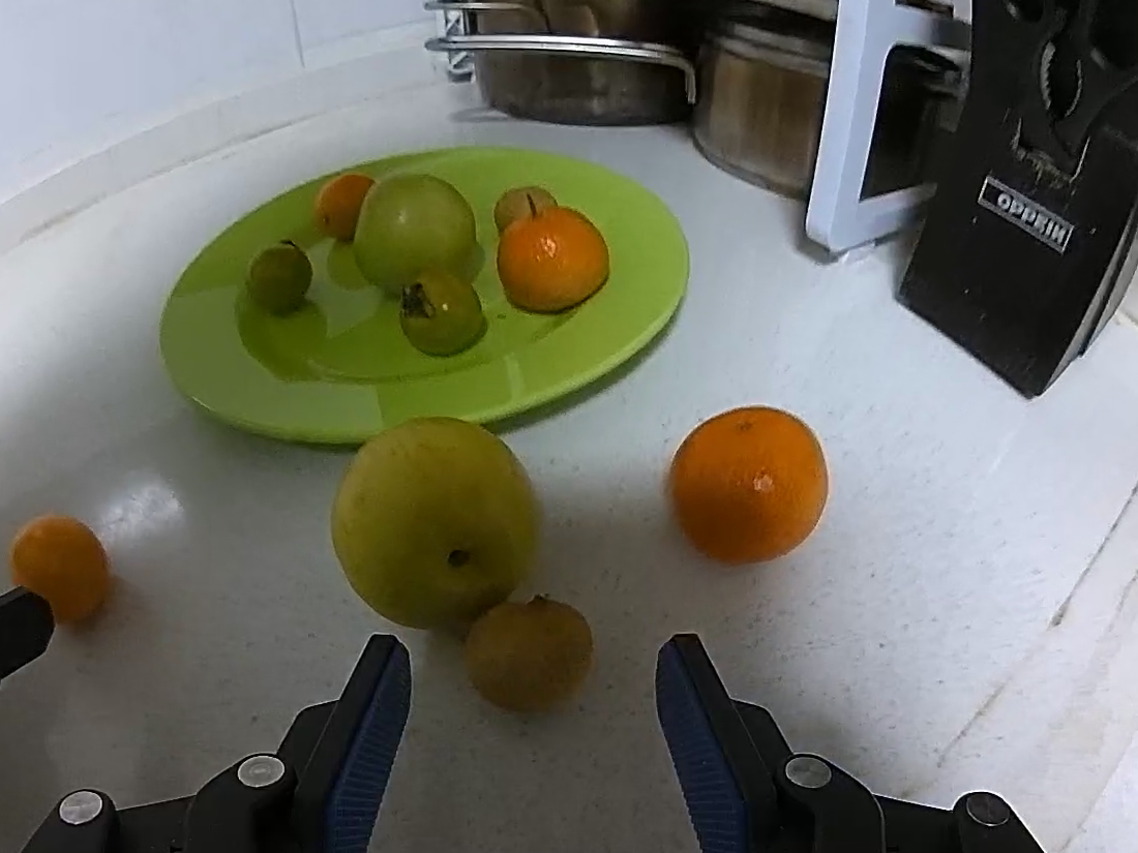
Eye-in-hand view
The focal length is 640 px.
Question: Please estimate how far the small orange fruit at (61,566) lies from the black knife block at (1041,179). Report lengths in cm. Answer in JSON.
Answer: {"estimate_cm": 35.3}

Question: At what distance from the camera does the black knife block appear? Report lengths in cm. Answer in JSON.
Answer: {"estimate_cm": 16.3}

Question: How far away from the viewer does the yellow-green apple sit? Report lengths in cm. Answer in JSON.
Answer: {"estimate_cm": 13.0}

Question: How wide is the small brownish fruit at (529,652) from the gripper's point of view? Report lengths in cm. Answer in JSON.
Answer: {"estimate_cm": 2.8}

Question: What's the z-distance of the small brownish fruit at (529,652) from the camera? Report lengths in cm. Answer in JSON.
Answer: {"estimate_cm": 13.0}

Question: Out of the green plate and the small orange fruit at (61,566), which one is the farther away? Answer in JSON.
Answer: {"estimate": "green plate"}

